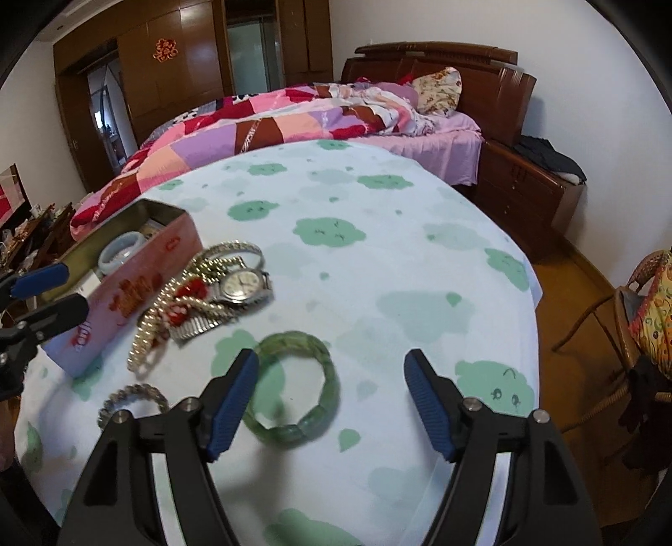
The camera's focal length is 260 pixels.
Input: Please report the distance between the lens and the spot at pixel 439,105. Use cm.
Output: 107.3
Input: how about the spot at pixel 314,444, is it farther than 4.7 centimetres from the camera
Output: Yes.
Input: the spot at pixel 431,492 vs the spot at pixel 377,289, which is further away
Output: spot at pixel 377,289
